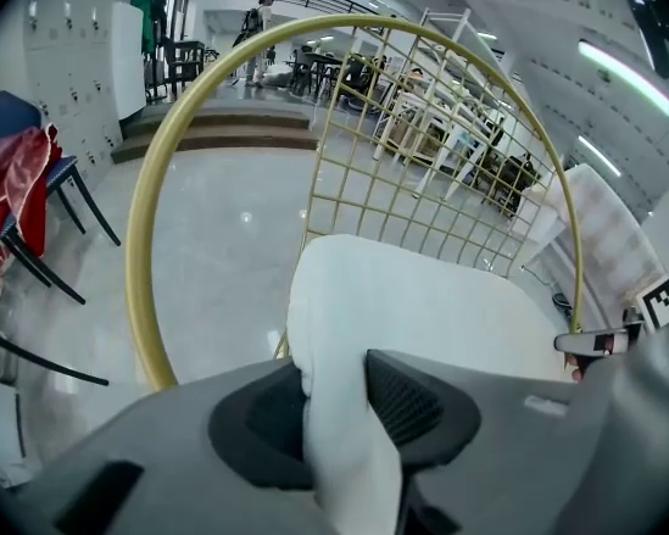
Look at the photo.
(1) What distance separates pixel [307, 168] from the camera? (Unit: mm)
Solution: 1247mm
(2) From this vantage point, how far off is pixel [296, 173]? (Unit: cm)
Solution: 116.4cm
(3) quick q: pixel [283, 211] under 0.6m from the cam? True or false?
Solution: false
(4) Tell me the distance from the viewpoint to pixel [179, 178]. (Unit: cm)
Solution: 85.2cm
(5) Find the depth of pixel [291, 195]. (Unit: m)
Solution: 1.004m
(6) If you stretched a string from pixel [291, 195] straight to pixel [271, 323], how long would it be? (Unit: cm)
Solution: 73.6cm
